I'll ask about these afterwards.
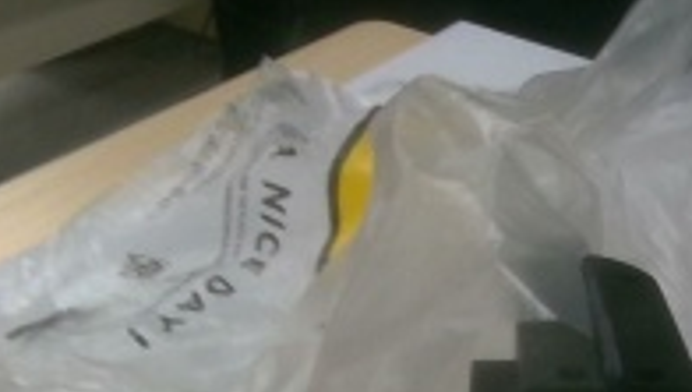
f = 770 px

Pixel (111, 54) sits 2.24m from the camera.
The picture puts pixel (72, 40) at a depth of 1.73m.
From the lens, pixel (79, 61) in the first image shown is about 2.21m away.
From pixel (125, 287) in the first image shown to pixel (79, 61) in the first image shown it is 1.95m.
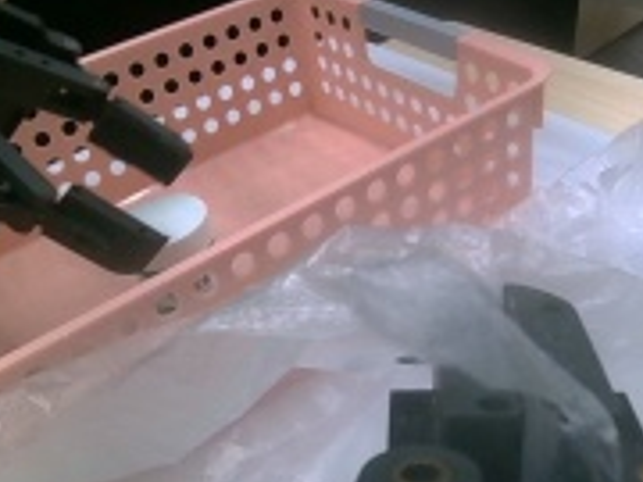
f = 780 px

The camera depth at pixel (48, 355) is 0.25m.
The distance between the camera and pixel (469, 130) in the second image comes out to 0.31m.
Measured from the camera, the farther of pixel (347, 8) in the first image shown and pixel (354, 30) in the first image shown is pixel (347, 8) in the first image shown.
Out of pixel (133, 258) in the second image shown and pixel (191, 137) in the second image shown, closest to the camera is pixel (133, 258) in the second image shown.
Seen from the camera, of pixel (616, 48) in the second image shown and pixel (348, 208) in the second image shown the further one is pixel (616, 48) in the second image shown.
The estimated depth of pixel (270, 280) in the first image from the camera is 0.39m.
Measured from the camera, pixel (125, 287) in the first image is 0.39m away.
